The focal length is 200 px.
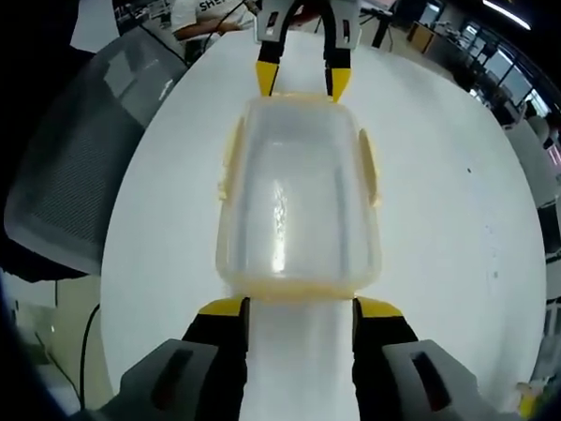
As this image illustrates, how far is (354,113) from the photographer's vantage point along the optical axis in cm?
27.0

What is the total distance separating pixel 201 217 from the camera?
201 millimetres

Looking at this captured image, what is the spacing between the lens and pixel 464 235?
199mm

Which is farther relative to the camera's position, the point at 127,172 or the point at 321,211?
the point at 127,172

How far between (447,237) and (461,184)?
124 mm

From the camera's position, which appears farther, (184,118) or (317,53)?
(317,53)

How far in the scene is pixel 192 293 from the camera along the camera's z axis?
17.2 centimetres

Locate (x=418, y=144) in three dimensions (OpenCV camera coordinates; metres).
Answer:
(0.224, -0.110, 0.257)

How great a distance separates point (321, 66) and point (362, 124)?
7.43 inches

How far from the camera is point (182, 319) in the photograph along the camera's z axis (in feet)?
0.53

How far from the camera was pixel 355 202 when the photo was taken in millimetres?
202

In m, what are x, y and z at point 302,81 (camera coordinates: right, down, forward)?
(0.034, -0.230, 0.297)

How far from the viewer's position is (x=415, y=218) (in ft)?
0.68

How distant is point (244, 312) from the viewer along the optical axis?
3.53 inches

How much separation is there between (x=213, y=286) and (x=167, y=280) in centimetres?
5.4

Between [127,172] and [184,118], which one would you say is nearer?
[127,172]

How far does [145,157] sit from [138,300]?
0.19 meters

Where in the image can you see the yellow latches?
(368,167)
